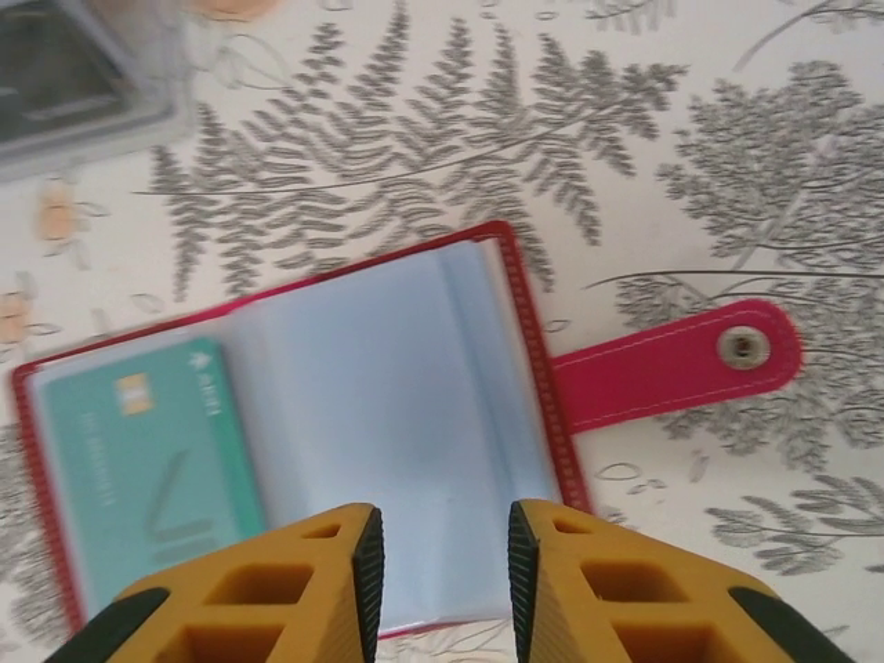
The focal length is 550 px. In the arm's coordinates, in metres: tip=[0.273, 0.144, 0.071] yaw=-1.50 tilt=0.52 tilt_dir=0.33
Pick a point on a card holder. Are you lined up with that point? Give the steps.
Card holder: at (401, 416)
Going straight down, the gripper lands at: (478, 459)
Gap right in the picture ≈ -0.021 m
Gap up in the picture ≈ 0.013 m
Picture right, in the arm's axes = (cos(yaw), sin(yaw)) = (cos(-1.50), sin(-1.50)) = (0.071, -0.997)
Picture up, in the arm's axes = (-sin(yaw), cos(yaw)) = (0.997, 0.071)
Move = gap right × picture right + gap up × picture up = -0.021 × (0.071, -0.997) + 0.013 × (0.997, 0.071) = (0.011, 0.022) m
New position = tip + move = (0.273, 0.144) + (0.011, 0.022) = (0.284, 0.166) m
Length of the move = √(0.011² + 0.022²) = 0.025 m
Lined up (within 0.02 m)? 0.025 ≥ 0.02, so no
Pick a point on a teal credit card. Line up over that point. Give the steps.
Teal credit card: at (147, 456)
Going straight down, the gripper lands at: (478, 459)
Gap right in the picture ≈ -0.095 m
Gap up in the picture ≈ 0.001 m
Picture right, in the arm's axes = (cos(yaw), sin(yaw)) = (cos(-1.50), sin(-1.50)) = (0.071, -0.997)
Picture up, in the arm's axes = (-sin(yaw), cos(yaw)) = (0.997, 0.071)
Move = gap right × picture right + gap up × picture up = -0.095 × (0.071, -0.997) + 0.001 × (0.997, 0.071) = (-0.006, 0.095) m
New position = tip + move = (0.273, 0.144) + (-0.006, 0.095) = (0.267, 0.239) m
Length of the move = √((-0.006)² + 0.095²) = 0.095 m
Already lined up (within 0.02 m)? 0.095 ≥ 0.02, so no
